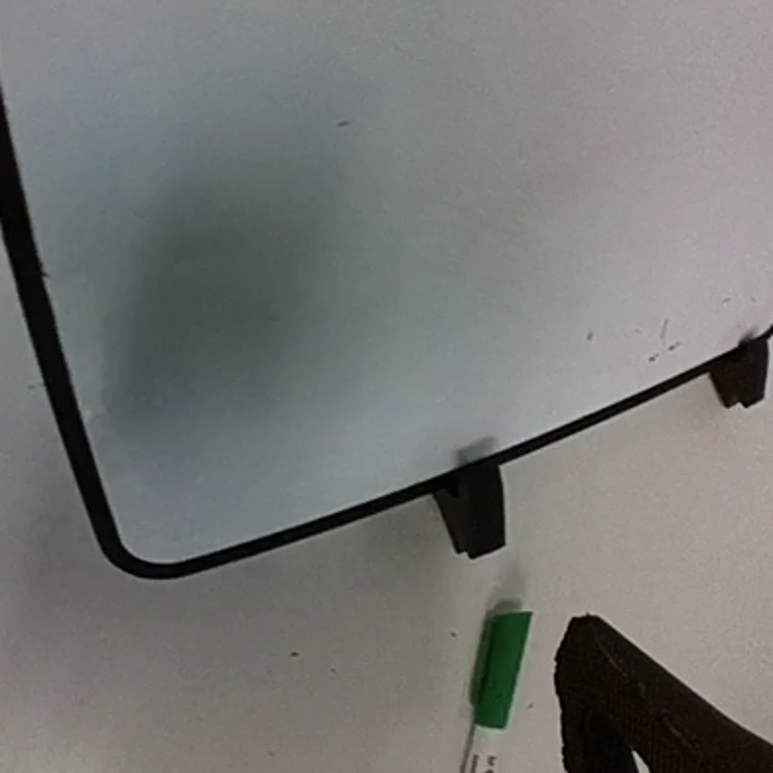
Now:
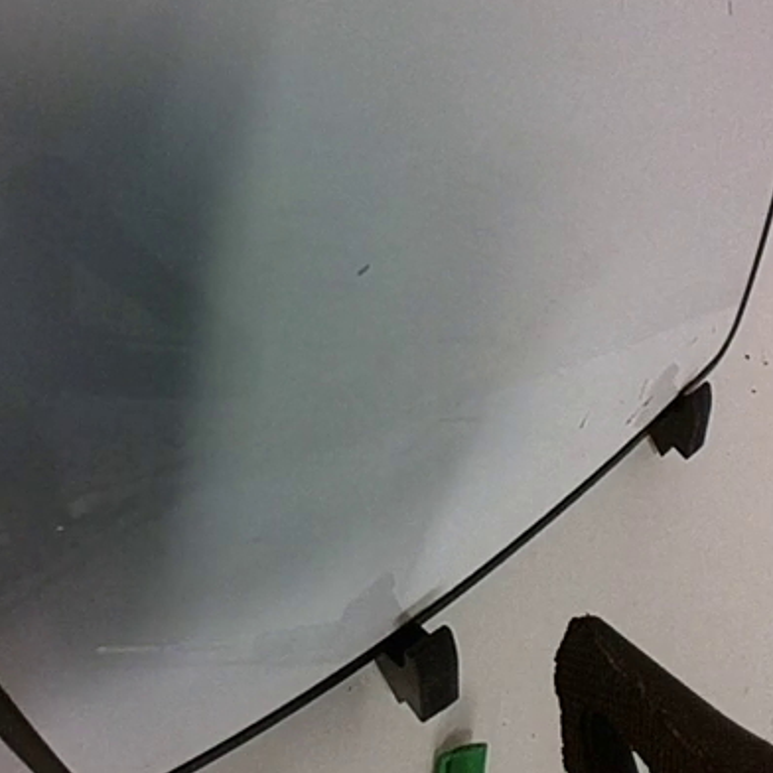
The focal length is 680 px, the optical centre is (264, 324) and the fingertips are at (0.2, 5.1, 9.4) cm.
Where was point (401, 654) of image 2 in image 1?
[456, 484]
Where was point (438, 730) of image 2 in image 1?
[493, 592]
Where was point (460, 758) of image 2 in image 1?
[506, 620]
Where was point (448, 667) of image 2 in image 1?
[497, 511]
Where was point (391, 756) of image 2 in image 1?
[444, 599]
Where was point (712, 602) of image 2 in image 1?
[765, 548]
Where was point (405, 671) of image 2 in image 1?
[458, 501]
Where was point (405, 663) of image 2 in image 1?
[459, 493]
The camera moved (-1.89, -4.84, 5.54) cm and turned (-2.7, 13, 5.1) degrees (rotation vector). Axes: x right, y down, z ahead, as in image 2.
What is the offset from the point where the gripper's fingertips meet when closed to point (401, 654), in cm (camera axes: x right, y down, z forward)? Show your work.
Same point in image 1: (456, 484)
Lens distortion: too large to triangulate
Depth by eye ≈ 15.6 cm
Right of the camera ≈ 3.5 cm
Down from the camera ≈ 8.4 cm
From the fingertips = (right, down, depth) - fingertips = (3.5, 8.4, 15.6) - (0.2, 5.1, 9.4) = (3.3, 3.3, 6.2) cm
Between the fingers? no
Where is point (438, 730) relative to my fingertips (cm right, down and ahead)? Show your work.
Same point in image 1: (493, 592)
Lens distortion: too large to triangulate
Depth by eye ≈ 18.0 cm
Right of the camera ≈ 5.4 cm
Down from the camera ≈ 12.6 cm
From the fingertips = (right, down, depth) - fingertips = (5.4, 12.6, 18.0) - (0.2, 5.1, 9.4) = (5.2, 7.5, 8.6) cm
Between the fingers? no
